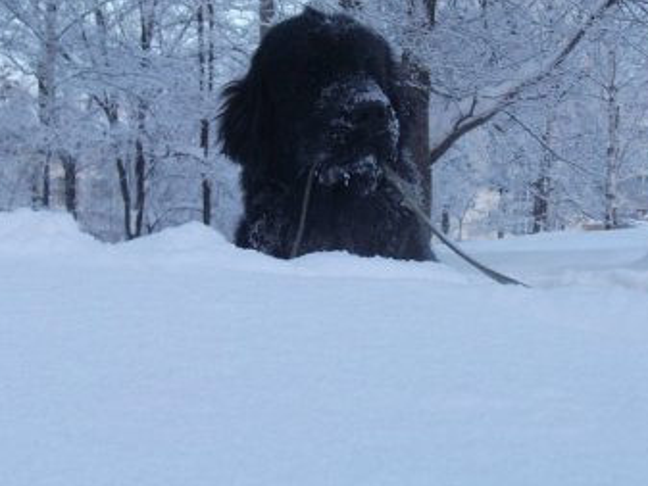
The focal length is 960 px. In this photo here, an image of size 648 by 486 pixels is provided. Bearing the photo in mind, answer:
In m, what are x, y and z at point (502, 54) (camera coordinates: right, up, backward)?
(1.72, 1.82, -9.34)

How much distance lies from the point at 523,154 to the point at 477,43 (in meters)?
5.12

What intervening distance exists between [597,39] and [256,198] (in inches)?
203

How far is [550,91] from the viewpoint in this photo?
999cm

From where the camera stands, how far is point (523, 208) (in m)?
24.5

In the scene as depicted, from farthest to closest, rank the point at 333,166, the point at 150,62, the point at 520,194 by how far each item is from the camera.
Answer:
the point at 520,194, the point at 150,62, the point at 333,166

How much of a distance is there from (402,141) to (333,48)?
71 centimetres

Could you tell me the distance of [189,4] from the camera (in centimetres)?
1307

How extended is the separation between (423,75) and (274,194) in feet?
12.6

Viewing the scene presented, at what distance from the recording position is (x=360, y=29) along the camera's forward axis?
556 cm

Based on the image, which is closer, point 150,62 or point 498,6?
point 498,6

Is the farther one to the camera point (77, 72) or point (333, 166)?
point (77, 72)

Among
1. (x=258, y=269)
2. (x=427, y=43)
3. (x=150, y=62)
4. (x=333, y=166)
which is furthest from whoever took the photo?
(x=150, y=62)

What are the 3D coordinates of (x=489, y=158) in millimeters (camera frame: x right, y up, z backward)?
(3088, 1586, -18139)

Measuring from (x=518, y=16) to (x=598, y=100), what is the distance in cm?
468

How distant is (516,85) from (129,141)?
9.16m

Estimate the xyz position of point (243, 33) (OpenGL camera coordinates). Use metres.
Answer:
(-1.04, 2.69, -12.26)

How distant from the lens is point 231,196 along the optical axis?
16.8 meters

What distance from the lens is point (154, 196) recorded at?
19.8 metres

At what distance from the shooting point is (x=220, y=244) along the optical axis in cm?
390

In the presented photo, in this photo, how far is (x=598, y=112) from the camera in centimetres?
1729

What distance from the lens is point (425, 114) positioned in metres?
8.47
